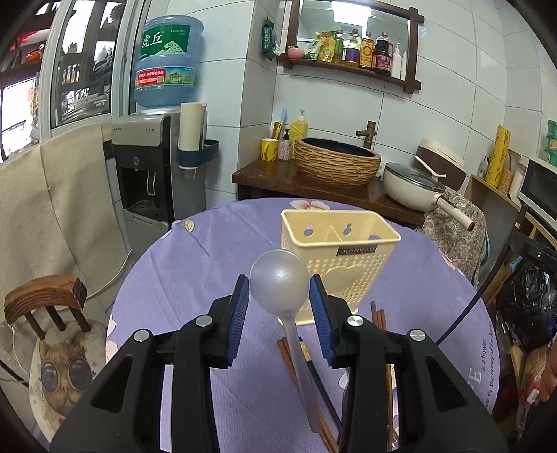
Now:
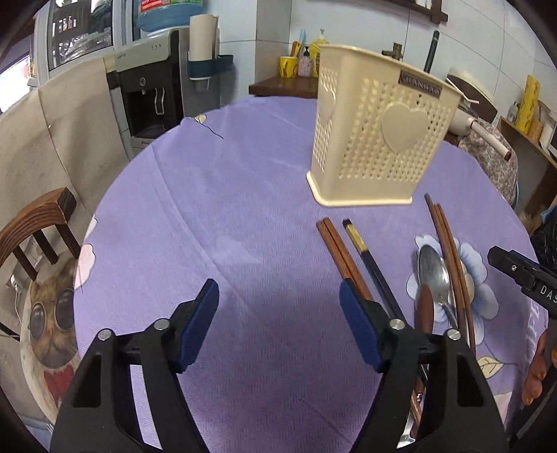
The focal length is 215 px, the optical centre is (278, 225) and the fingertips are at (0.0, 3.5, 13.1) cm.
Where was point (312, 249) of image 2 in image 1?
[273, 359]
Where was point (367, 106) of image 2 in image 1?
[311, 274]
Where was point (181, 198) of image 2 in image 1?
[181, 315]
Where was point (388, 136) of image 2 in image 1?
[329, 286]
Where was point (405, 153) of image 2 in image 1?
[346, 289]
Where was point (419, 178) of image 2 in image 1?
[362, 296]
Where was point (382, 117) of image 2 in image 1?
[324, 277]
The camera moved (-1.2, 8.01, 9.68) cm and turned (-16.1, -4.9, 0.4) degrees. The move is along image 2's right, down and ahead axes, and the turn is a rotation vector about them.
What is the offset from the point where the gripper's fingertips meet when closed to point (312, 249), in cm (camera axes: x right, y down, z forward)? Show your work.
Same point in image 1: (273, 359)
Lens distortion: too large to triangulate
Depth by eye ≈ 18.0 cm
Right of the camera = (x − centre x) × depth / focal length = (312 − 278) × 18.0 / 215 = 2.8 cm
Down from the camera = (y − centre y) × depth / focal length = (249 − 225) × 18.0 / 215 = 2.0 cm
From the fingertips = (right, down, depth) − fingertips = (2.8, 2.0, 18.0) − (0.0, 3.5, 13.1) = (2.8, -1.5, 4.9) cm
Between the fingers? no
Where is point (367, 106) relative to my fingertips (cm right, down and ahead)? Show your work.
Same point in image 1: (311, 274)
Lens distortion: too large to triangulate
Depth by eye ≈ 13.8 cm
Right of the camera ≈ 6.9 cm
Down from the camera ≈ -9.2 cm
From the fingertips = (right, down, depth) − fingertips = (6.9, -9.2, 13.8) − (0.0, 3.5, 13.1) = (6.9, -12.7, 0.7) cm
Between the fingers? no
